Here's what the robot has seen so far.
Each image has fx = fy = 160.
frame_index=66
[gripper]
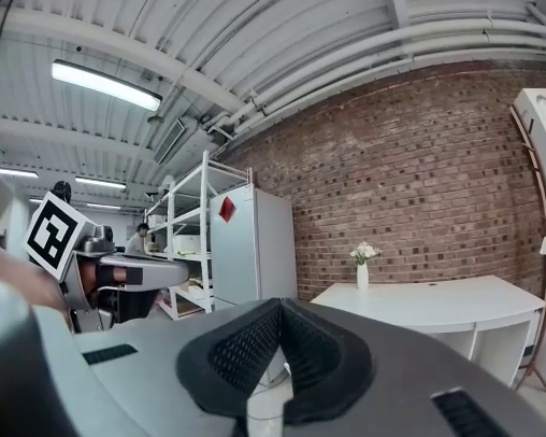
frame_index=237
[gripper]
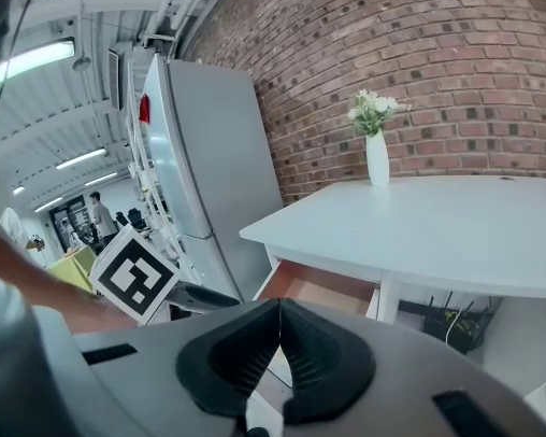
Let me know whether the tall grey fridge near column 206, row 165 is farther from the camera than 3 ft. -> no
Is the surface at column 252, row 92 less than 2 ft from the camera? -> no
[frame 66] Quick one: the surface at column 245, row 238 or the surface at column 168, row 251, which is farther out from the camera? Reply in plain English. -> The surface at column 168, row 251 is further away.
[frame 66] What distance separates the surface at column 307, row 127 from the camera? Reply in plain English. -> Maybe 5.2 ft.
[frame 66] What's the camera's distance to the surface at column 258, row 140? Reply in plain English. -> Estimated at 6.6 ft.
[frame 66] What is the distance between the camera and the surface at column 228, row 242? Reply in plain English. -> It's about 3.9 ft away.
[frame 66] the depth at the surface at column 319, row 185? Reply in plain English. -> The camera is 4.7 ft from the surface at column 319, row 185.
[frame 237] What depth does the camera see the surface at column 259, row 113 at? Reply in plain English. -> Its depth is about 2.9 ft.
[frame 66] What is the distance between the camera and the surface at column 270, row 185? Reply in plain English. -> That's 6.0 ft.
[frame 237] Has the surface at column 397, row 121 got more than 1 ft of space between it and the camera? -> yes
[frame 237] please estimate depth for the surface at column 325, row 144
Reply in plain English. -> 2.5 ft, roughly.
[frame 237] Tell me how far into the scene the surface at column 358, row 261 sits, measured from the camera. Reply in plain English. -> I'd estimate 0.6 ft.
